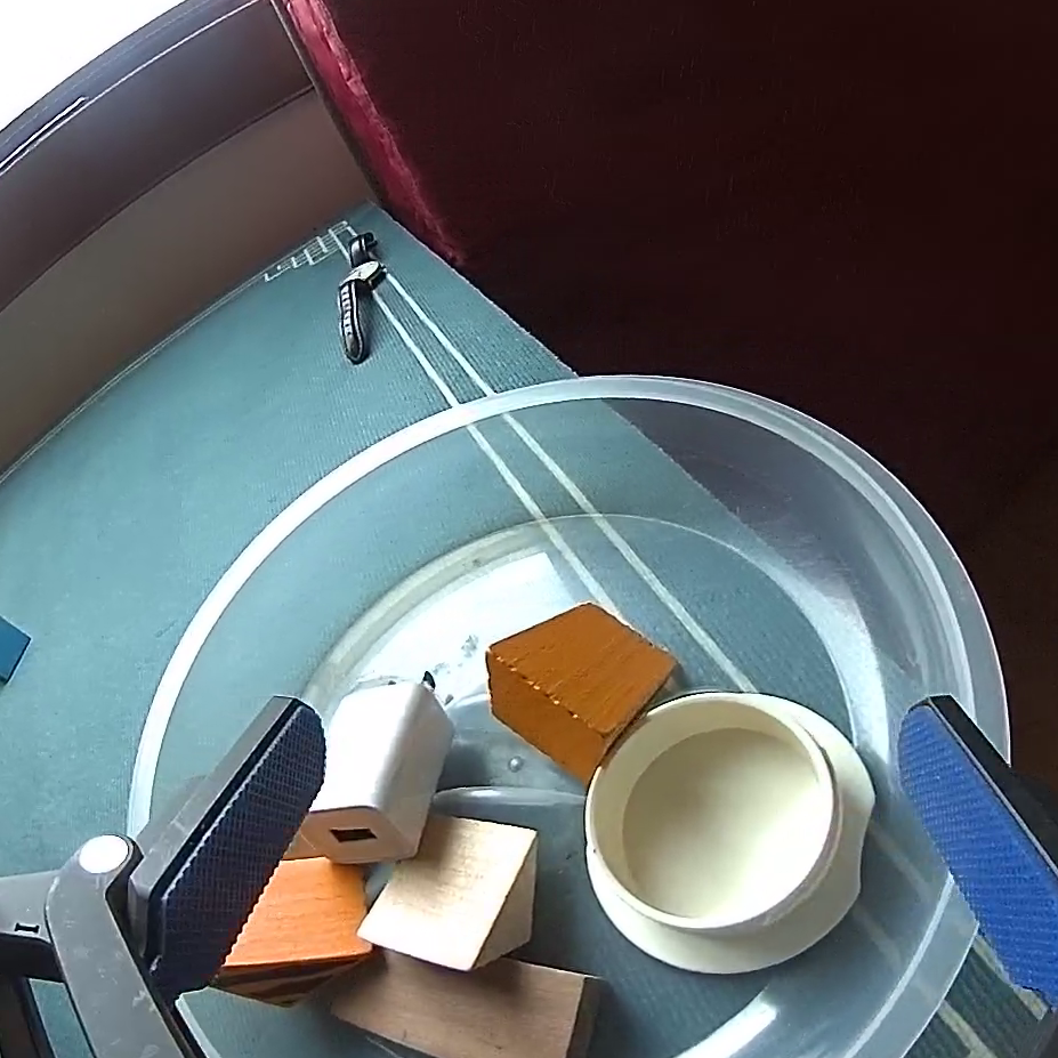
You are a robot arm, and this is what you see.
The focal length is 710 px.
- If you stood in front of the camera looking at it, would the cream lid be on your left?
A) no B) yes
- B
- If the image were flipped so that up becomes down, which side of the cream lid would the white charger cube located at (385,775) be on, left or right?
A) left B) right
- A
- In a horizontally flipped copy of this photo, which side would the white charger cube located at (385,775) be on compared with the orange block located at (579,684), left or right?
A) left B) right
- B
